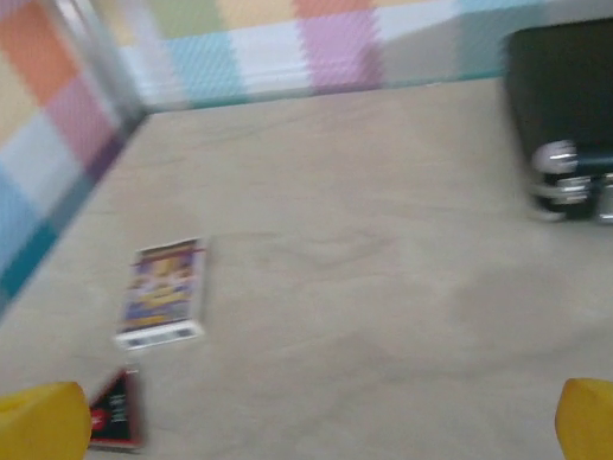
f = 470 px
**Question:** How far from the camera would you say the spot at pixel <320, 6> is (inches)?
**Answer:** It's 20.1 inches away.

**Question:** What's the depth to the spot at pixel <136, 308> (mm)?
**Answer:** Estimated at 345 millimetres.

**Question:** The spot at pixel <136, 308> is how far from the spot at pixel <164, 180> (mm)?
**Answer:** Close to 189 millimetres.

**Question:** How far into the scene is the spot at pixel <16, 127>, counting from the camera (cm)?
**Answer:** It's 48.6 centimetres away.

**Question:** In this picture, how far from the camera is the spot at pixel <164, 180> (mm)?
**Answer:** Roughly 496 millimetres from the viewpoint.

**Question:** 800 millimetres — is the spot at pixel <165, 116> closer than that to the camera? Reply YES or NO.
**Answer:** YES

